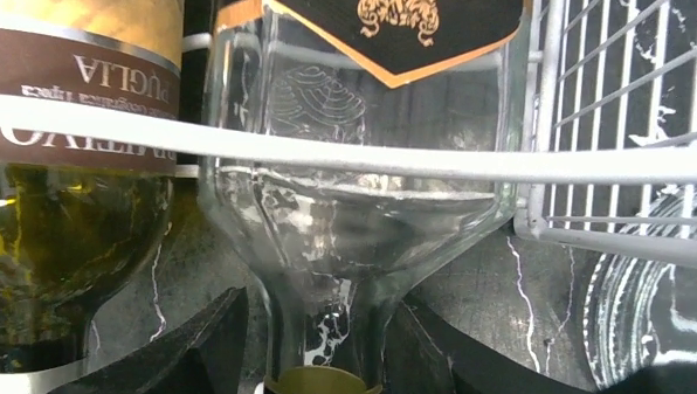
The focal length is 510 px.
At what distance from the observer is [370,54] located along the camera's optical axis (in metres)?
0.094

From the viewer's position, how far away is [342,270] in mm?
104

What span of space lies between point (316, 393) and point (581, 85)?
0.402 ft

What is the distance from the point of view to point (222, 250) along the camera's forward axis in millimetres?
173

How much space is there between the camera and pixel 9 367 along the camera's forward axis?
0.397 feet

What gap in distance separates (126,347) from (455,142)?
0.141m

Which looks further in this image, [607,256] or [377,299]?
[607,256]

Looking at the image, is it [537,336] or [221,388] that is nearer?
[221,388]

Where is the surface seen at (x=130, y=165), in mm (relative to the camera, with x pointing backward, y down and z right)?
(-117, -7, -52)

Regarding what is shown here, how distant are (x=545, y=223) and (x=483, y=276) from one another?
0.026 m

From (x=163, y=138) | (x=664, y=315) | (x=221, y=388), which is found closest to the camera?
(x=163, y=138)

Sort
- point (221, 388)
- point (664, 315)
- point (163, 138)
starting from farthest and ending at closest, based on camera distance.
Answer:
point (664, 315) > point (221, 388) > point (163, 138)

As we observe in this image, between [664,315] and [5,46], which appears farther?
[664,315]

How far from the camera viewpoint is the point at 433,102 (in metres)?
0.096

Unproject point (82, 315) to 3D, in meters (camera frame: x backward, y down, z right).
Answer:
(-0.128, 0.031, -0.071)

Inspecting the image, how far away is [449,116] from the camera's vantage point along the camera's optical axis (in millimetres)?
97

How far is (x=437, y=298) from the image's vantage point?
16.9cm

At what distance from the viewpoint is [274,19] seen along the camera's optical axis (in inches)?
3.69

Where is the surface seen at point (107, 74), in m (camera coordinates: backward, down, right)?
(-0.111, -0.027, -0.054)

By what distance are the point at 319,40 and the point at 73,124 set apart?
0.048m

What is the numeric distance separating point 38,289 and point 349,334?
0.251 feet

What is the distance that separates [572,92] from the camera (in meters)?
0.163

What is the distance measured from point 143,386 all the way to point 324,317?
0.150 feet
